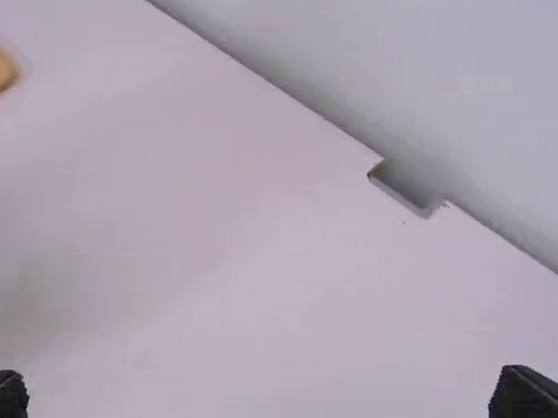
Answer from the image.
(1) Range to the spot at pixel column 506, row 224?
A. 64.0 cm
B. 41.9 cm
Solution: B.
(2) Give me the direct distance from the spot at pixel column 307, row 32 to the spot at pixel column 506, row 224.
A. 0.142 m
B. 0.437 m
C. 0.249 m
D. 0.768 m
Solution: C.
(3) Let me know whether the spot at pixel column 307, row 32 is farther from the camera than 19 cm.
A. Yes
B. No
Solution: A.
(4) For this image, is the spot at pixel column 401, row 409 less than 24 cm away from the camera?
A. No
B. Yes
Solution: A.
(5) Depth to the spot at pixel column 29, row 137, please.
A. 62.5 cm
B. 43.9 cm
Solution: B.
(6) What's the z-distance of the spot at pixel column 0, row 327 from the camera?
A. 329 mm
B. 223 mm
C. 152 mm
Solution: A.
